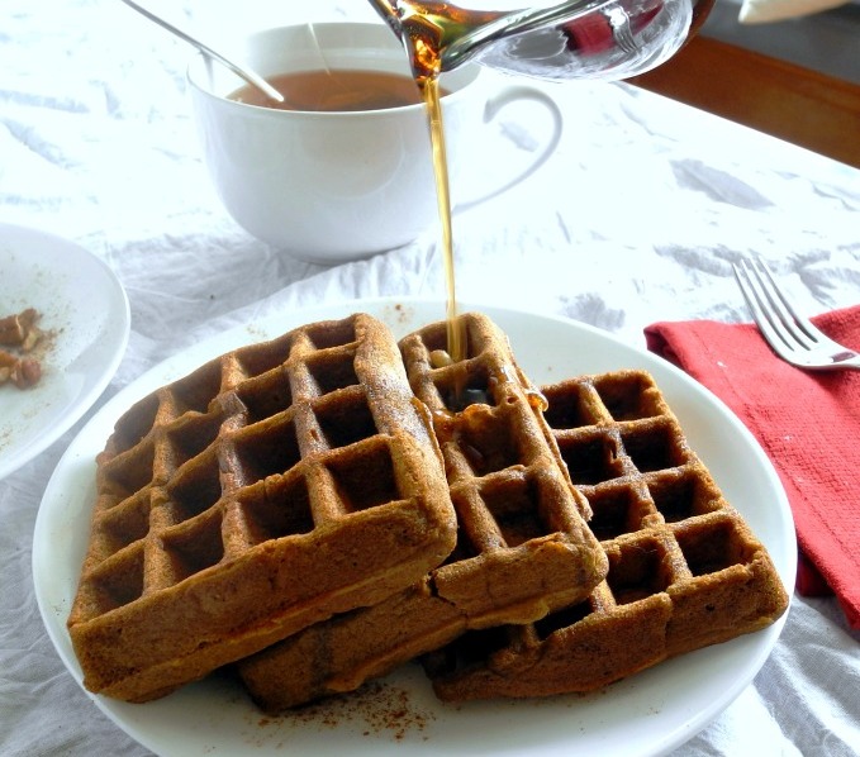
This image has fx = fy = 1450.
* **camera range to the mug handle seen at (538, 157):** 58.4 cm
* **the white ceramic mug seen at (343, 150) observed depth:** 54.5 cm
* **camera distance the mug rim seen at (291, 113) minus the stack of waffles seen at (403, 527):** 13.3 cm
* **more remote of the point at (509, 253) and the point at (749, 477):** the point at (509, 253)
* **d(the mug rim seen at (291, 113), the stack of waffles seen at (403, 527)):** 19.8 cm
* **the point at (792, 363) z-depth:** 53.1 cm
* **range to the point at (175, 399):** 48.3 cm
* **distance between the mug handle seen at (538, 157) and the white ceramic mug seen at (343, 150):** 8.6 cm
